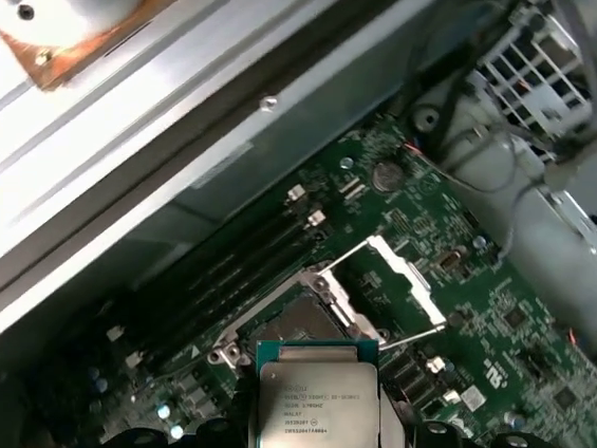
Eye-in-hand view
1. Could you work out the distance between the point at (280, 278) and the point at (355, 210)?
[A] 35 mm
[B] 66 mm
[B]
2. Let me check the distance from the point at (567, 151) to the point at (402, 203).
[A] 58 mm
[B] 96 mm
[B]
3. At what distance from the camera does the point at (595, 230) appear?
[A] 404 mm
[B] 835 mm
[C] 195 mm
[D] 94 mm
[C]
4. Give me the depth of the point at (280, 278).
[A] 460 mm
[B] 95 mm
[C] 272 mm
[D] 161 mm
[C]
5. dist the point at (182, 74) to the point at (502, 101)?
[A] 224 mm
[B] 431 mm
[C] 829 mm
[A]
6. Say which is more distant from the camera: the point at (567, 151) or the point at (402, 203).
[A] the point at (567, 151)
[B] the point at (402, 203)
[B]
